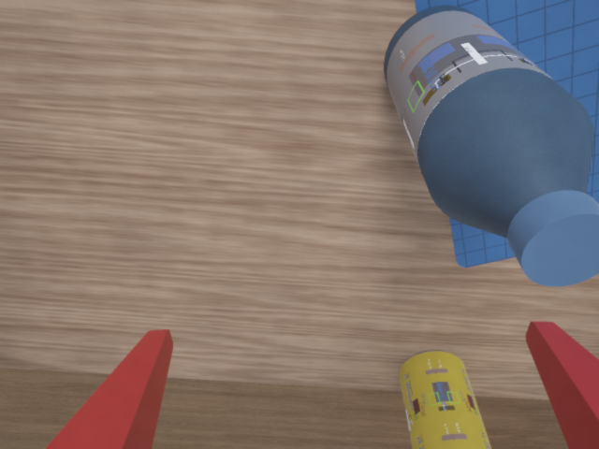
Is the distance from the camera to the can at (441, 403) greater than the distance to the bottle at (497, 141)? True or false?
true
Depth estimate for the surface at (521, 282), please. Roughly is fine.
41 centimetres
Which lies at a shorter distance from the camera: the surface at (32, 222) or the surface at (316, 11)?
the surface at (316, 11)
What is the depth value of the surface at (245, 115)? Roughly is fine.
32 centimetres
